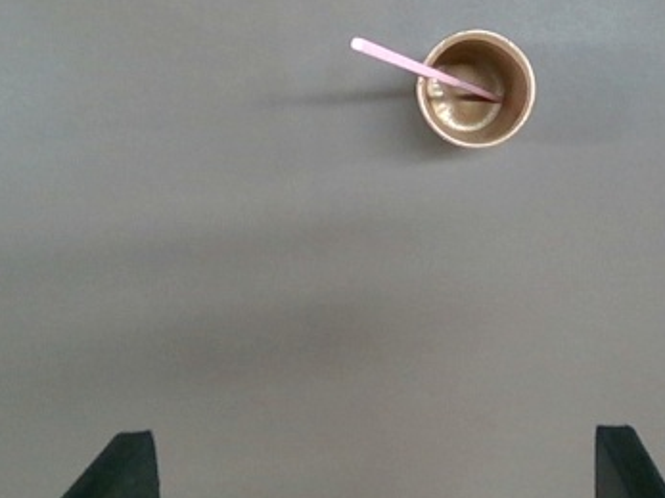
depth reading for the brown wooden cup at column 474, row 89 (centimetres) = 57
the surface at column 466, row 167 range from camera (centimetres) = 63
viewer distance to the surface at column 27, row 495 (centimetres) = 74
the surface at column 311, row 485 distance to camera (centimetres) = 71
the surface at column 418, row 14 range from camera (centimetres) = 61
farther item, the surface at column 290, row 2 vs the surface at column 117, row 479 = surface at column 290, row 2
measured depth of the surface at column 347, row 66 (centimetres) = 62
